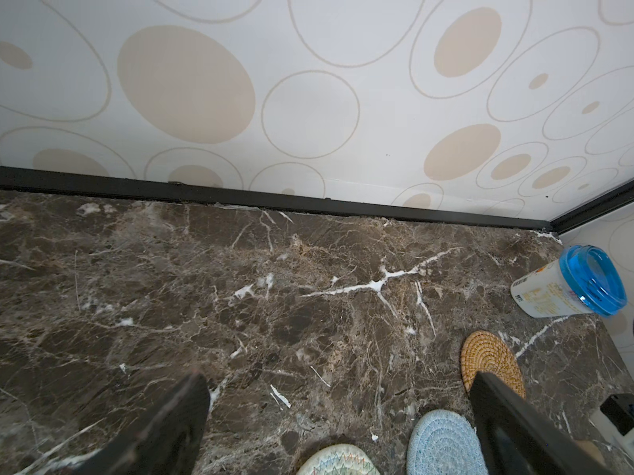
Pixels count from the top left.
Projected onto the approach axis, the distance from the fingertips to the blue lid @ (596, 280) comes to 227 millimeters.
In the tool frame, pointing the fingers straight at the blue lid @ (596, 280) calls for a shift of 339 millimeters right and 119 millimeters down.
